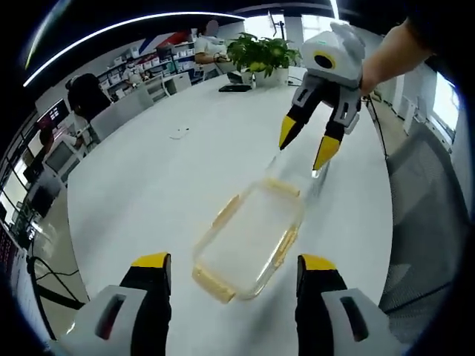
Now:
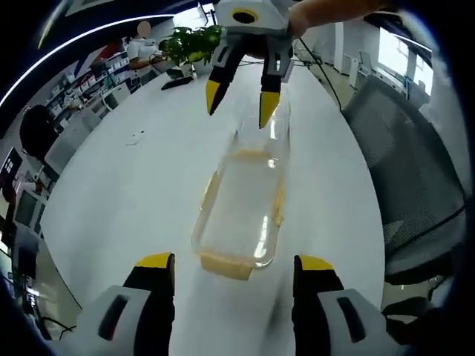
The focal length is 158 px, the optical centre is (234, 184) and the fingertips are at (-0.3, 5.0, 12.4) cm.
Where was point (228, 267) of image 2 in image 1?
[214, 286]
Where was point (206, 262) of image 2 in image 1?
[197, 274]
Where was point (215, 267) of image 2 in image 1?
[204, 281]
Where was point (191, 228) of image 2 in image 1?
[198, 238]
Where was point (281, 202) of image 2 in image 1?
[288, 245]
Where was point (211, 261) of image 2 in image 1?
[202, 275]
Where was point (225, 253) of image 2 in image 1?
[215, 274]
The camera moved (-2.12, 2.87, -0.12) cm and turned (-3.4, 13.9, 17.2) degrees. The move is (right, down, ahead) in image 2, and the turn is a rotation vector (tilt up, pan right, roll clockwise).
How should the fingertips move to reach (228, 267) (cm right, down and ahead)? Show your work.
In image 1: (214, 286)
Lens distortion: too large to triangulate
Depth by eye ≈ 17.0 cm
Right of the camera ≈ -0.7 cm
Down from the camera ≈ 10.0 cm
Offset = (right, down, depth) − fingertips = (-0.7, 10.0, 17.0) − (-0.3, 5.0, 12.4) = (-0.4, 5.0, 4.6) cm
Would closing now pinch that exact spot? no
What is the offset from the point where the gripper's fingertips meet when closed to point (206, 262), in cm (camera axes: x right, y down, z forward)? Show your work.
In image 1: (197, 274)
Lens distortion: too large to triangulate
Depth by eye ≈ 17.7 cm
Right of the camera ≈ -3.5 cm
Down from the camera ≈ 9.8 cm
Offset = (right, down, depth) − fingertips = (-3.5, 9.8, 17.7) − (-0.3, 5.0, 12.4) = (-3.2, 4.8, 5.3) cm
Would closing now pinch that exact spot? no
